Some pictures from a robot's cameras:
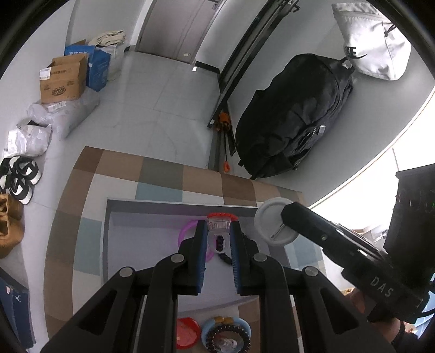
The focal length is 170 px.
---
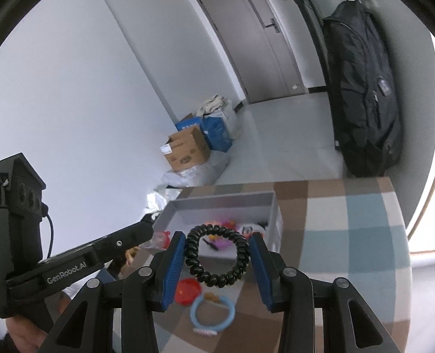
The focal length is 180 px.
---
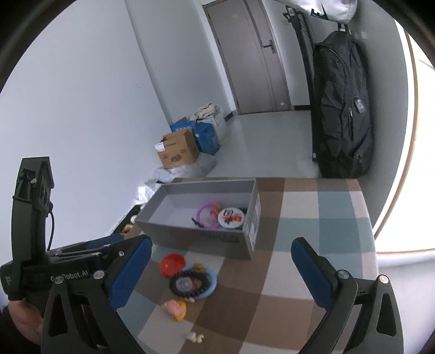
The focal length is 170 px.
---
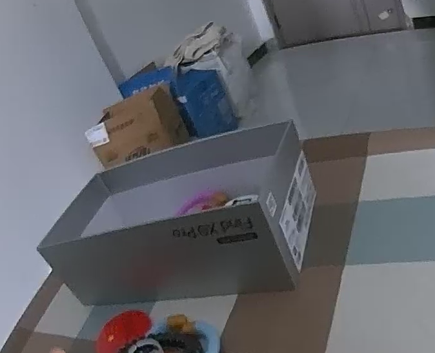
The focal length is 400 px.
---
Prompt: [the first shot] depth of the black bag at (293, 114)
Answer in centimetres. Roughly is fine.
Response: 36

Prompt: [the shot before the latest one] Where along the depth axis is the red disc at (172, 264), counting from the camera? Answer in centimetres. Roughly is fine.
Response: 22

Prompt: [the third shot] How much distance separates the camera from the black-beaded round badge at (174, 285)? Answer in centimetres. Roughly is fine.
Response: 18

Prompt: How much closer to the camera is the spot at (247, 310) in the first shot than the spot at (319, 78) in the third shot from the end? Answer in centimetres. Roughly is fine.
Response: 159

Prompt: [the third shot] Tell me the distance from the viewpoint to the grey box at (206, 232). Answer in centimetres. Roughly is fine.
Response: 19

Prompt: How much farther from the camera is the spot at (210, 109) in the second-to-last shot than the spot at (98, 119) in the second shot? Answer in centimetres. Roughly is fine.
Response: 48

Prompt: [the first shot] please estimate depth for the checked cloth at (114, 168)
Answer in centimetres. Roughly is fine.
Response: 19

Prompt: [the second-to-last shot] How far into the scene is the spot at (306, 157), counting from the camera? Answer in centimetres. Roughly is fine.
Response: 109

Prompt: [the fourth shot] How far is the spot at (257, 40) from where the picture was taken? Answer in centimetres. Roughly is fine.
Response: 249

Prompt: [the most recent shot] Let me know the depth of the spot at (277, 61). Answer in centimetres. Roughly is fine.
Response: 234

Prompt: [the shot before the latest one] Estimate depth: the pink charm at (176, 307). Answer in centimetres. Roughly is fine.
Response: 15

